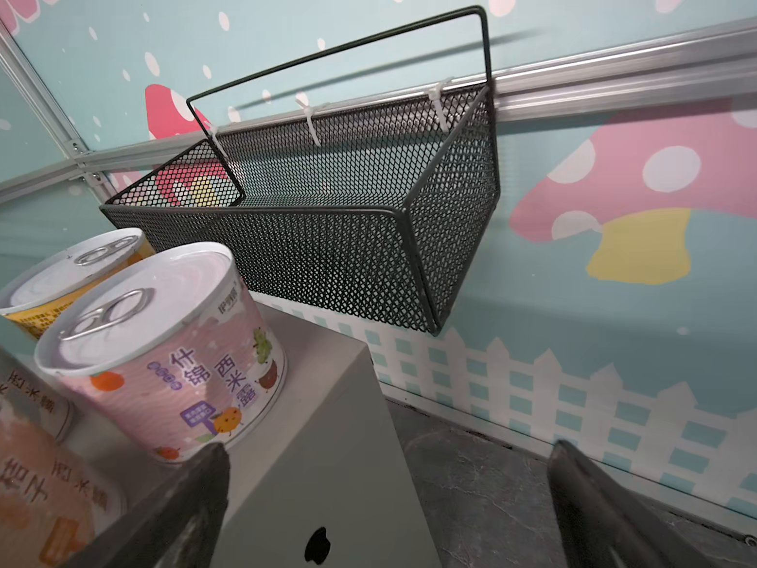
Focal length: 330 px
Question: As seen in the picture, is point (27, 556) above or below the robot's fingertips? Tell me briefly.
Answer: In the picture, point (27, 556) is below the robot's fingertips.

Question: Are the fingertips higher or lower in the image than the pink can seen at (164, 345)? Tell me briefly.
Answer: The fingertips are lower in the image.

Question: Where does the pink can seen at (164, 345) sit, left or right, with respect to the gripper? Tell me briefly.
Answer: Left, that's it.

